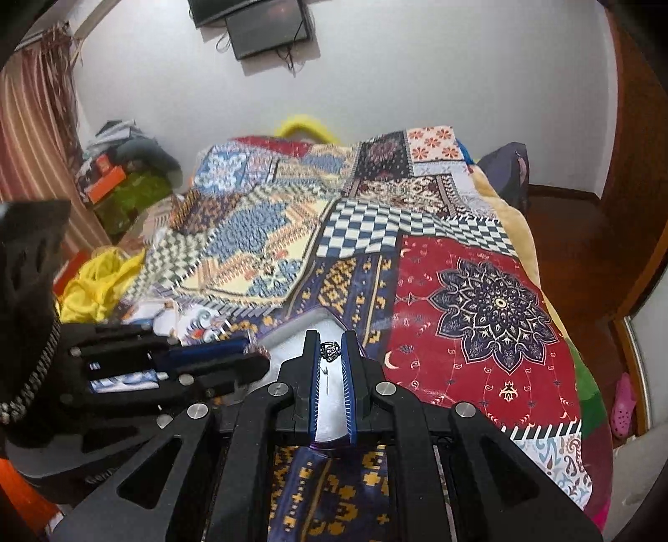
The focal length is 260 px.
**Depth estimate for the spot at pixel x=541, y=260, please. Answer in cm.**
92.3 cm

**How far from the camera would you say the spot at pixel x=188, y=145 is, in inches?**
53.3 in

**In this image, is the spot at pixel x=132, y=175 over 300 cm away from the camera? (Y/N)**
N

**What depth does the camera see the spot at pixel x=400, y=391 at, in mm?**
77 mm

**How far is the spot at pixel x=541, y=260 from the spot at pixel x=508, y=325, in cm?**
119.1 cm

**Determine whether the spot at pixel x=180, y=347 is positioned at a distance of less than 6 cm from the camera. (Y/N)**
N

